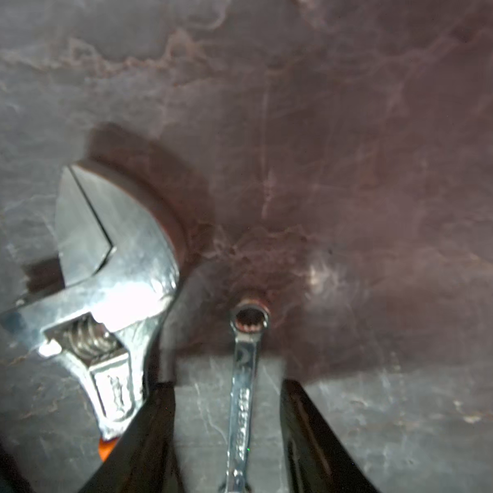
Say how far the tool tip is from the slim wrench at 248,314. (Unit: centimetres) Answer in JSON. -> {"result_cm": 3.1}
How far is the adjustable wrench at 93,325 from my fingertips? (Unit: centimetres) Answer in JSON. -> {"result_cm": 5.0}
